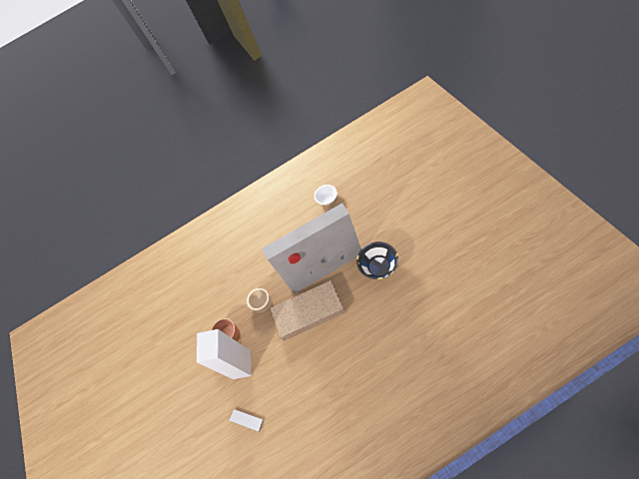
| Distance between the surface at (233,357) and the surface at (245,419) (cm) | 15.3 |
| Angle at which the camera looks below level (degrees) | 58 |
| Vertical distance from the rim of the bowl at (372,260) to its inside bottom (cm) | 3.8 |
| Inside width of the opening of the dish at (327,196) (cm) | 6.0 |
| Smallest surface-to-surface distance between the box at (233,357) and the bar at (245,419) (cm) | 7.0 |
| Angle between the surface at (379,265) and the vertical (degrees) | 90 |
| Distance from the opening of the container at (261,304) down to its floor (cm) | 2.5 |
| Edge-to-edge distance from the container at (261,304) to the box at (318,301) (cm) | 1.7 |
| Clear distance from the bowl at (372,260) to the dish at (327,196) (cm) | 18.2 |
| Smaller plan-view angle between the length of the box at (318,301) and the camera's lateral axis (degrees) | 21 |
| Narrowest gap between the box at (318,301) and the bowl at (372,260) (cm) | 7.4 |
